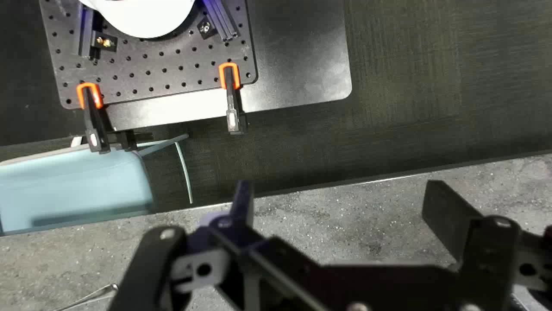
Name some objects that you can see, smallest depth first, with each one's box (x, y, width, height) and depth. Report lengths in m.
- orange black clamp: [76, 83, 60, 71], 0.468 m
- orange black clamp: [219, 63, 28, 71], 0.469 m
- black perforated metal plate: [40, 0, 217, 109], 0.476 m
- metal wire utensil: [53, 283, 66, 28], 0.521 m
- light blue plastic bin: [0, 145, 154, 90], 0.807 m

